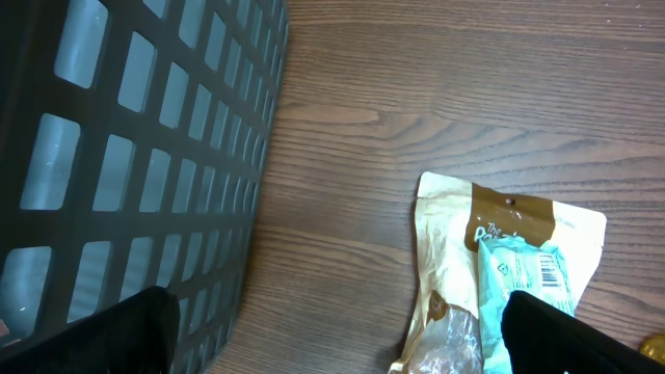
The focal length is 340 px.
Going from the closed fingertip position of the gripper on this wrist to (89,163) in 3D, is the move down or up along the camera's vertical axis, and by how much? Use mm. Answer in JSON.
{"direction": "up", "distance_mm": 41}

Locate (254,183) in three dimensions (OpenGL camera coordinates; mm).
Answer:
(-65, 4, -275)

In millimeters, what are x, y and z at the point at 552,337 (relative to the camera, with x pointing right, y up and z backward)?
(49, -33, -75)

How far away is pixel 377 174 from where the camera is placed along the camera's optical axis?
1.022ft

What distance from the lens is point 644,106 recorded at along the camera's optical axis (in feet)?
0.931

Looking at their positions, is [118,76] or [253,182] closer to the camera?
[118,76]

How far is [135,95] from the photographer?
0.378ft

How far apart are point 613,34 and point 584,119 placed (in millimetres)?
80

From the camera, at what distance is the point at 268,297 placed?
316 mm

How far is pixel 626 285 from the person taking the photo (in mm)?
273

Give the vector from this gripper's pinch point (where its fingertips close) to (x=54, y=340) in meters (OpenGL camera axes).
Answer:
(-0.052, 0.005, 0.032)

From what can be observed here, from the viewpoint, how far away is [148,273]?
14.1cm

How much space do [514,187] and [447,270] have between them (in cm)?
10.1

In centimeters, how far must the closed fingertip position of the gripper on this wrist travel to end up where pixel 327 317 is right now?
22.7

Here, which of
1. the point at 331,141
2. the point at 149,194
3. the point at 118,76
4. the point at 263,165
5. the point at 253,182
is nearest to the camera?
the point at 118,76

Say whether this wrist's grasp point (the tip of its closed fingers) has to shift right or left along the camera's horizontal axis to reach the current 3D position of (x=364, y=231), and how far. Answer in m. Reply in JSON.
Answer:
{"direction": "right", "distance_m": 0.029}

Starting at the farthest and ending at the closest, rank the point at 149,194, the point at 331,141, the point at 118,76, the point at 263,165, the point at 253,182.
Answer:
the point at 331,141 > the point at 263,165 > the point at 253,182 > the point at 149,194 > the point at 118,76

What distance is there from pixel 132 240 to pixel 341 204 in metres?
0.205

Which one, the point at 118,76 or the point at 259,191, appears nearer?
the point at 118,76

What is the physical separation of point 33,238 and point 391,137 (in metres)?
0.268

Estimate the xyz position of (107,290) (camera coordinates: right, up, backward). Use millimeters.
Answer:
(-80, -36, -117)

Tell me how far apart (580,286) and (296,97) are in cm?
29.8

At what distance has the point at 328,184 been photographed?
31.7 centimetres

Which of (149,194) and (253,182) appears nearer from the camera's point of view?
(149,194)

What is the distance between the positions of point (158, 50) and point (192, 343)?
165 mm

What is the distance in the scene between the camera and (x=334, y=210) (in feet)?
1.031

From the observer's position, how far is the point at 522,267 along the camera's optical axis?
24.6 cm
